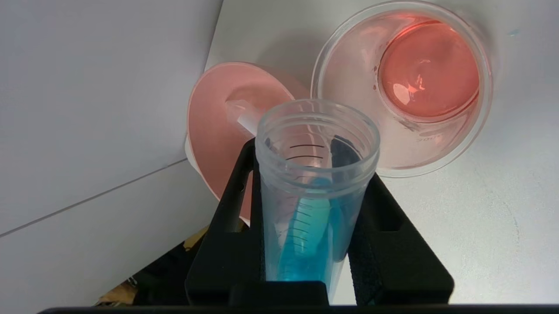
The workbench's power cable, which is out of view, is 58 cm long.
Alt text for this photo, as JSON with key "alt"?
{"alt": "A black gripper holds a clear tube of blue liquid above a white surface, near a pink dish and a clear dish with pink contents."}

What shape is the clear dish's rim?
round

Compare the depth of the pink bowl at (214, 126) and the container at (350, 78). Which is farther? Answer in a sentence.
Of the pink bowl at (214, 126) and the container at (350, 78), the more remote from the camera is the pink bowl.

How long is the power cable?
58 cm

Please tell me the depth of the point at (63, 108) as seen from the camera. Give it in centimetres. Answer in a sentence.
From the viewpoint of this photo, the point at (63, 108) is 24.4 cm away.

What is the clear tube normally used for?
holding or measuring liquids

